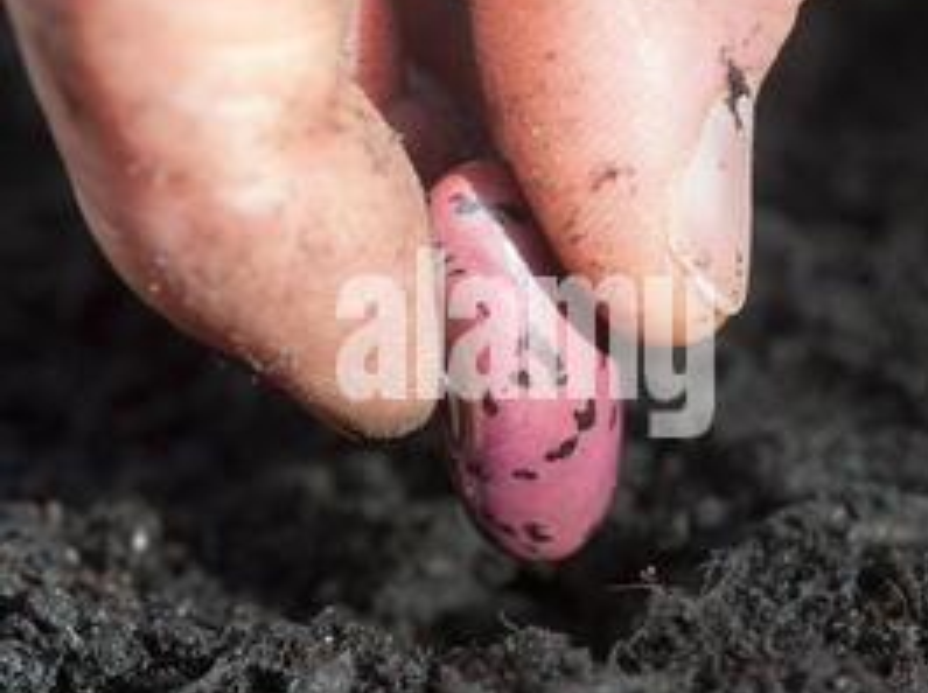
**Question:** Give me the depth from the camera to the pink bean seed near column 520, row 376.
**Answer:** 0.126 m, roughly.

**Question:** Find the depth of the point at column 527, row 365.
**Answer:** Close to 0.126 m.

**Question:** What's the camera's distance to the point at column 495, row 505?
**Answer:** The camera is 0.130 m from the point at column 495, row 505.

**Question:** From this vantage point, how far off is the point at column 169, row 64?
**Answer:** The camera is 0.110 m from the point at column 169, row 64.

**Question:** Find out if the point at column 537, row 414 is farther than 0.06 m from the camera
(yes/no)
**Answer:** yes

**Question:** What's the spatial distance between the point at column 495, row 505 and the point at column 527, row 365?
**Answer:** It comes to 0.010 m.

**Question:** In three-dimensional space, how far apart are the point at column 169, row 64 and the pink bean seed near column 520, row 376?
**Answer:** Somewhere around 0.028 m.

